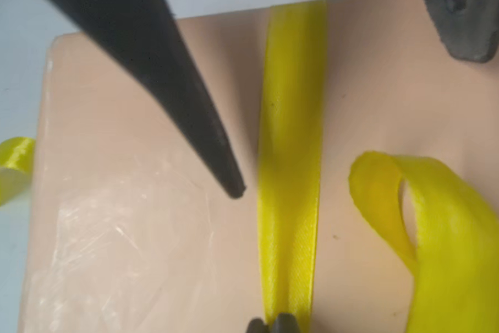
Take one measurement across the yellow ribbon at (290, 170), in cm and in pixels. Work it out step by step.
Real size ≈ 1.8 cm
Endpoints: (257, 169), (320, 172)
Size in pixels = √((320 - 257)² + (172 - 169)²) = 63 px
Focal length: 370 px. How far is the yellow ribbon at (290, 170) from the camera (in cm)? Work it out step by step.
Depth = focal length · real size / size in pixels = 370 · 1.8 / 63 = 10.6 cm
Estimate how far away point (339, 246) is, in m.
0.099
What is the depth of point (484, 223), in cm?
9.1
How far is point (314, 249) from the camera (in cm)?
10.0
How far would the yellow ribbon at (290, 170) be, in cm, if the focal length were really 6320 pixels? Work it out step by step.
Depth = focal length · real size / size in pixels = 6320 · 1.8 / 63 = 180.6 cm
